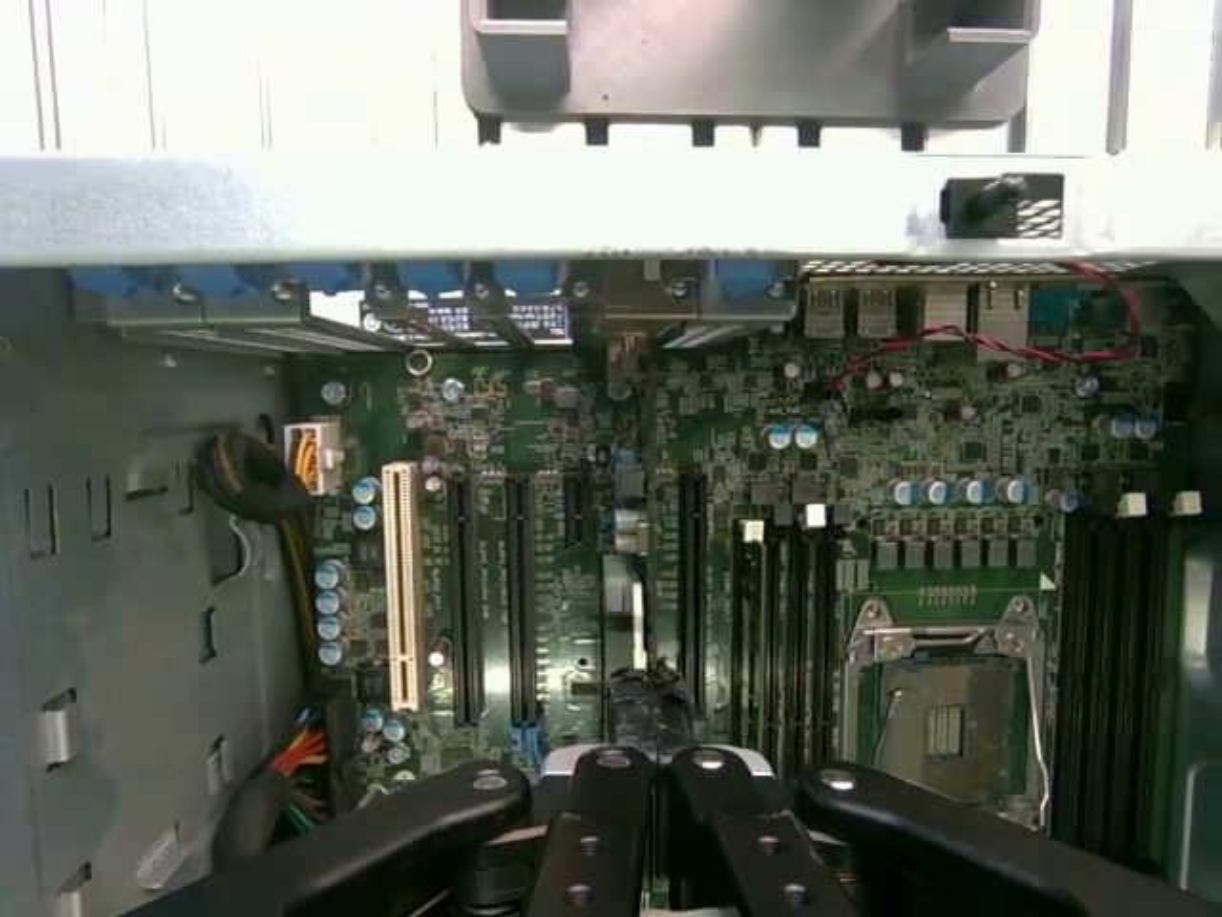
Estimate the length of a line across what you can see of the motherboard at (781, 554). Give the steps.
Physical size: about 27.5 cm
Edge pixels: (316, 554), (1066, 554)
Size in the image = 1066 - 316 = 750 px
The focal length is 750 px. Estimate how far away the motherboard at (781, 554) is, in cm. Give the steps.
Distance from the camera = focal length * physical size / size in the image = 750 * 27.5 / 750 = 27.5 cm
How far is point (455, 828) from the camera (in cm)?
9.0
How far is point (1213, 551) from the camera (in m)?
0.27
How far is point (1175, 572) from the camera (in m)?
0.28
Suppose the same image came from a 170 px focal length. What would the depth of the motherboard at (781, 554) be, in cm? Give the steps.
Distance from the camera = focal length * physical size / size in the image = 170 * 27.5 / 750 = 6.2 cm
